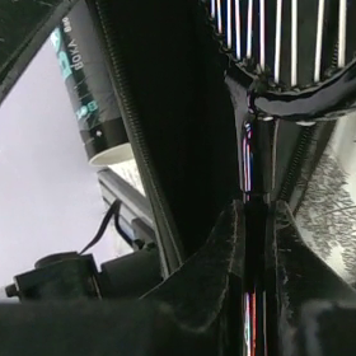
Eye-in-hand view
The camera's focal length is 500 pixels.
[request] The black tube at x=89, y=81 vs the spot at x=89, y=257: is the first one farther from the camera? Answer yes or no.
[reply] No
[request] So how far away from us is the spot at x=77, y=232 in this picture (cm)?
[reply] About 84.1 cm from the camera.
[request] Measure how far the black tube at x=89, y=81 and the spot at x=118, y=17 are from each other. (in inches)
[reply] 10.1 in or so.
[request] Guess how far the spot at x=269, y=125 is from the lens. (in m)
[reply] It's about 0.123 m away.
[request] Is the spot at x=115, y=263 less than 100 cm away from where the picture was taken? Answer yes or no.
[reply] Yes
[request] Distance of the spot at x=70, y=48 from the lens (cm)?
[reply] I'd say 44.5 cm.
